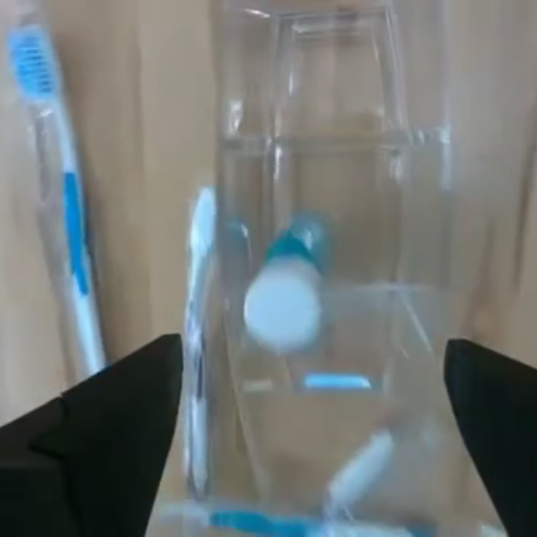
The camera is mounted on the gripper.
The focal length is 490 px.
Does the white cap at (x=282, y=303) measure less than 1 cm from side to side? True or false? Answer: False
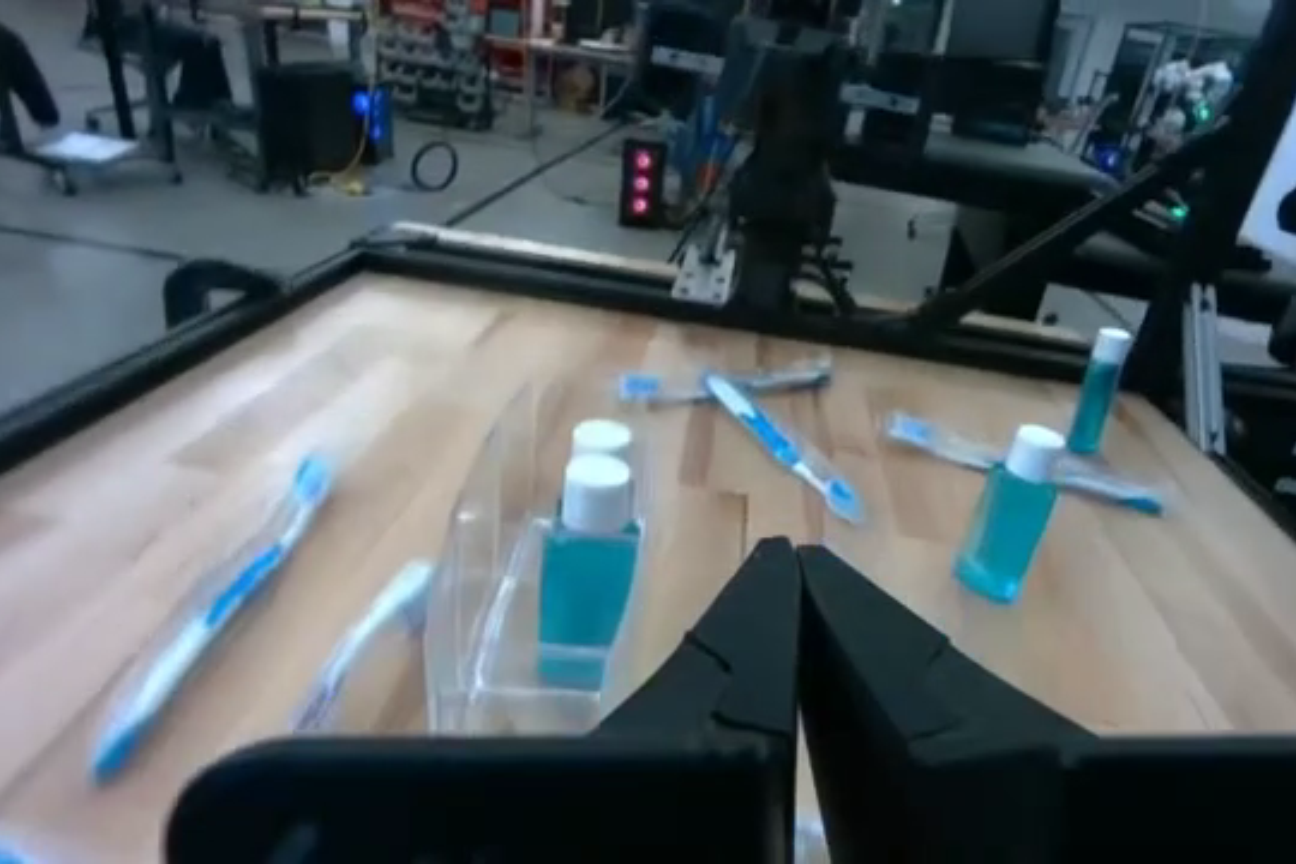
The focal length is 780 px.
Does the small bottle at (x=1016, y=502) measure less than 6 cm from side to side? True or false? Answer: True
